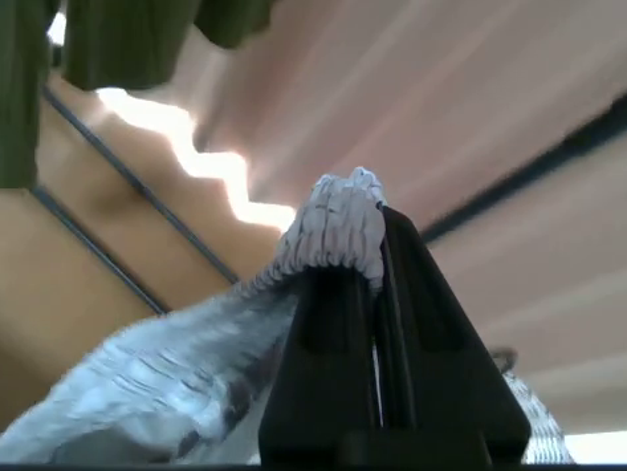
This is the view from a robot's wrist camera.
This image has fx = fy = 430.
dist the point at column 281, row 100 to the point at column 557, row 231 (inches): 21.6
more distant of the point at column 204, row 283 / the point at column 387, row 73: point at column 204, row 283
sensor-to-point at column 27, row 201 distance (inches): 29.0
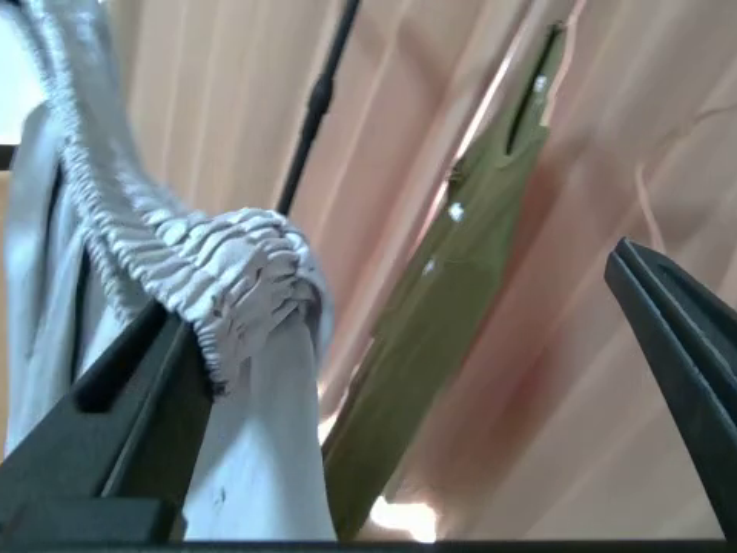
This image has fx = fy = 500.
dist the point at column 573, row 496 to the point at column 633, row 453 (inches): 5.6
more distant of the point at column 169, row 160 / the point at column 462, row 394: point at column 169, row 160
sensor-to-point at column 573, row 496 distance (inches): 31.6
